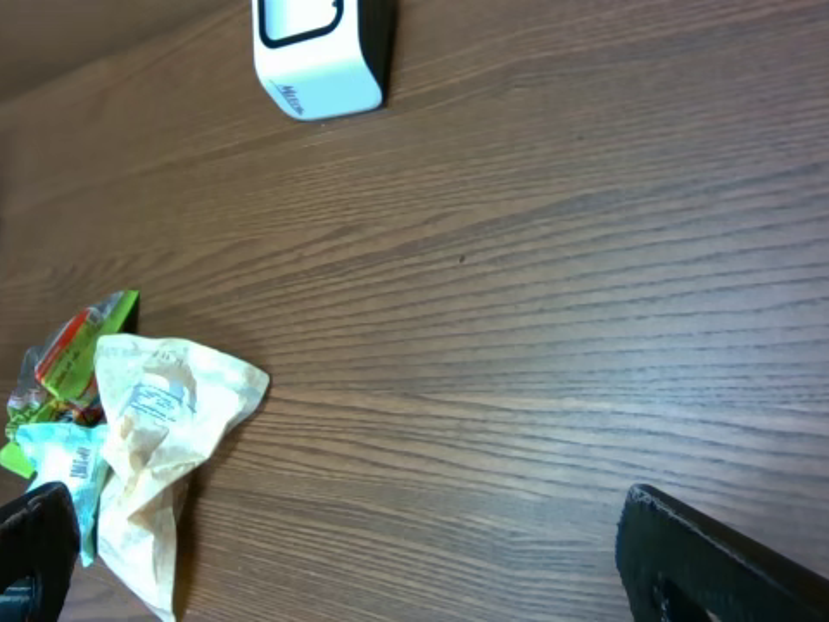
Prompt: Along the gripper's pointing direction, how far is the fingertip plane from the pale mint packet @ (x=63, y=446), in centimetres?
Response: 27 cm

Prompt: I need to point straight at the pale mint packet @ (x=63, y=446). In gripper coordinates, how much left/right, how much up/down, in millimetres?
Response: left: 217 mm; down: 202 mm

